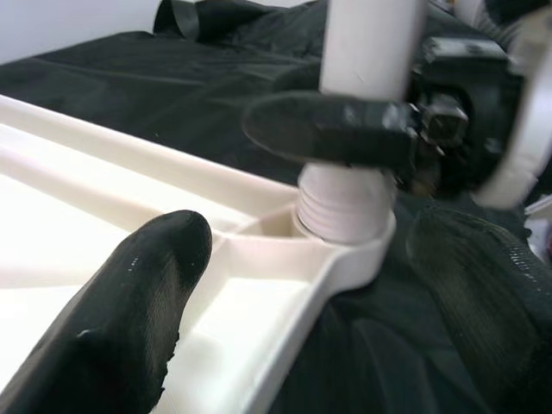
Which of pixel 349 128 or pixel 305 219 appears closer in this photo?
pixel 349 128

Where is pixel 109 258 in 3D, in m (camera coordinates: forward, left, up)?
(0.069, 0.033, -0.010)

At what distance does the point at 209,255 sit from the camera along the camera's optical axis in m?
0.10

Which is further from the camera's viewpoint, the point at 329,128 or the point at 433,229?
the point at 329,128

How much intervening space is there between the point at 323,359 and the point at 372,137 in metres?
0.12

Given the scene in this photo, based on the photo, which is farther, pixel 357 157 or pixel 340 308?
pixel 340 308

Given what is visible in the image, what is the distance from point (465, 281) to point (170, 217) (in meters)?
0.07

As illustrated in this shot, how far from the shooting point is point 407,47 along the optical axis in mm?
127

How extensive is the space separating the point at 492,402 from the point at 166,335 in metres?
0.06

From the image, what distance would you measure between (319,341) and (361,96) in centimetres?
13.3

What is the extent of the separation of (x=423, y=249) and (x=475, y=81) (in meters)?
0.07

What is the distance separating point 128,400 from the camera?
6.1 centimetres

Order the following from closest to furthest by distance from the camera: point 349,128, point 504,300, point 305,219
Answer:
point 504,300 → point 349,128 → point 305,219

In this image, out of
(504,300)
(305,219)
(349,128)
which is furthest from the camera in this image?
(305,219)

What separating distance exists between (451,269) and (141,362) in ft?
0.22

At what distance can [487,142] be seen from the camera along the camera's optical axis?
0.391ft

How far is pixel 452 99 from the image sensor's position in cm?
12.3

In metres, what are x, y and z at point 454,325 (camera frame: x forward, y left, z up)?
(0.077, -0.039, -0.026)

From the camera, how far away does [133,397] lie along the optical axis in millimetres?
62

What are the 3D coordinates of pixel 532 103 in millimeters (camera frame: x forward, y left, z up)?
(111, -81, 33)

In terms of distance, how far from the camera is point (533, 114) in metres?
0.11

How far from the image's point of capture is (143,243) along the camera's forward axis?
0.237 ft

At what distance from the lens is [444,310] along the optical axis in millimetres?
81
